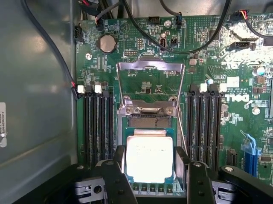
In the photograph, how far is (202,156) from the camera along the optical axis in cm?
19.7

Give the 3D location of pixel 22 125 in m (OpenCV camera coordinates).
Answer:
(-0.087, 0.017, 0.128)

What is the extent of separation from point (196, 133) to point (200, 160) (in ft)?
0.11

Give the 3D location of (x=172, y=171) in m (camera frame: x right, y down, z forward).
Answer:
(0.030, 0.057, 0.139)

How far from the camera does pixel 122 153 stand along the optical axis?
0.13 meters

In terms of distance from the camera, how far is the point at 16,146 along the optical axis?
0.12 m

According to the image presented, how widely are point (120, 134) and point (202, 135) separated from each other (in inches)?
3.82

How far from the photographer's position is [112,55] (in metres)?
0.20

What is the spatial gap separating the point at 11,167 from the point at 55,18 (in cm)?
14.0

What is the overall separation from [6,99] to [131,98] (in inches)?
4.87

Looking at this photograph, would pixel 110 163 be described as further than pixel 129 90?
No

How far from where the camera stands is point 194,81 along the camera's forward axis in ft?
0.64

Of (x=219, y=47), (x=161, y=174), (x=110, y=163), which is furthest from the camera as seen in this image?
(x=219, y=47)

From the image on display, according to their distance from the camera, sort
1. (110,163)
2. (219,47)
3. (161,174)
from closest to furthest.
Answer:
(110,163)
(161,174)
(219,47)

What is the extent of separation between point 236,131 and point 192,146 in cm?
5.5

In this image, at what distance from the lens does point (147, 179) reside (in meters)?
0.14

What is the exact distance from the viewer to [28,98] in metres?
0.13

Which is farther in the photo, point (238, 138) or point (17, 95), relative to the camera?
point (238, 138)

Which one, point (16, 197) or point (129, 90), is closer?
point (16, 197)

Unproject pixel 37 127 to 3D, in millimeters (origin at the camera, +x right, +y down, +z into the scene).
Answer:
(-86, 21, 145)

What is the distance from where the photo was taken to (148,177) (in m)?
0.14

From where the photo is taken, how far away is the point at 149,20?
0.19 meters

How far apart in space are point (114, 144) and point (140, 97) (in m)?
0.07
